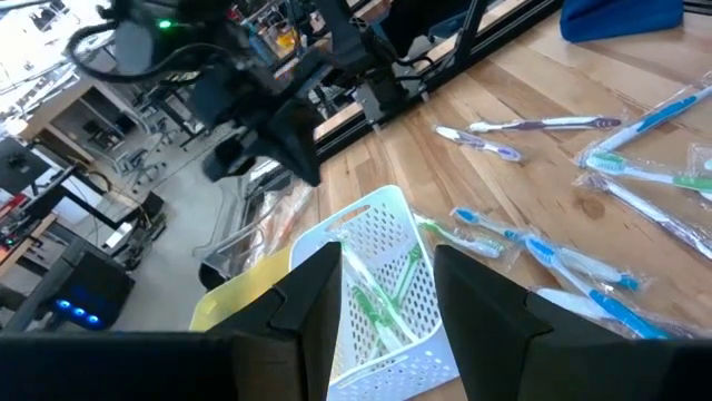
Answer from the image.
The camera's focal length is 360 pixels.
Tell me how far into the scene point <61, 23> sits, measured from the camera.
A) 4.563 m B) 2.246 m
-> A) 4.563 m
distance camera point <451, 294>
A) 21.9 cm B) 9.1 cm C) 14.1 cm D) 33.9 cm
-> B) 9.1 cm
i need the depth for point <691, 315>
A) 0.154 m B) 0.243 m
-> B) 0.243 m
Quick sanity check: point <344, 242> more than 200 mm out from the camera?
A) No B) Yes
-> B) Yes
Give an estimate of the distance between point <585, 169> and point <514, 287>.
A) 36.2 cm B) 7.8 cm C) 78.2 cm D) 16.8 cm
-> A) 36.2 cm
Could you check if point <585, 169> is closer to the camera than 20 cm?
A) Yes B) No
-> B) No
